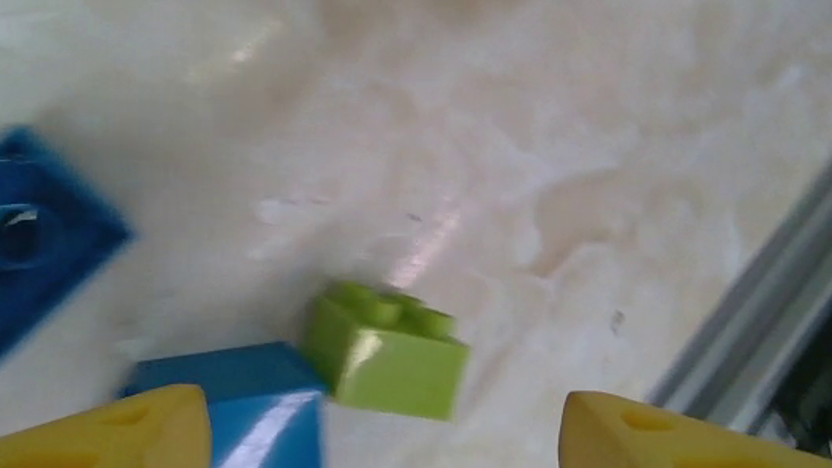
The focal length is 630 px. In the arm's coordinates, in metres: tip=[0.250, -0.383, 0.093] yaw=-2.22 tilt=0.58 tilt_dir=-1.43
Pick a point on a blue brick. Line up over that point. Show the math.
Blue brick: at (258, 441)
Spot straight below the gripper: (261, 309)
Offset right in the image ~ -0.008 m
Offset up in the image ~ -0.021 m
Image right, in the arm's axes = (cos(yaw), sin(yaw)) = (cos(-2.22), sin(-2.22)) = (-0.605, -0.797)
Image up, in the arm's axes = (-sin(yaw), cos(yaw)) = (0.797, -0.605)
Move = offset right * image right + offset up * image up = -0.008 * (-0.605, -0.797) + (-0.021) * (0.797, -0.605) = (-0.012, 0.019) m
Target = tip + move = (0.250, -0.383) + (-0.012, 0.019) = (0.238, -0.364) m
Length of the move = sqrt((-0.012)**2 + 0.019**2) = 0.022 m
Lined up before moving (within 0.02 m)? 0.022 >= 0.02, so no
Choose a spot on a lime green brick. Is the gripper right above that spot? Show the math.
Lime green brick: at (385, 351)
Spot straight below the gripper: (261, 309)
Offset right in the image ~ 0.022 m
Offset up in the image ~ -0.006 m
Image right, in the arm's axes = (cos(yaw), sin(yaw)) = (cos(-2.22), sin(-2.22)) = (-0.605, -0.797)
Image up, in the arm's axes = (-sin(yaw), cos(yaw)) = (0.797, -0.605)
Move = offset right * image right + offset up * image up = 0.022 * (-0.605, -0.797) + (-0.006) * (0.797, -0.605) = (-0.018, -0.014) m
Target = tip + move = (0.250, -0.383) + (-0.018, -0.014) = (0.232, -0.397) m
Length of the move = sqrt((-0.018)**2 + (-0.014)**2) = 0.023 m
Lined up (within 0.02 m)? 0.023 >= 0.02, so no
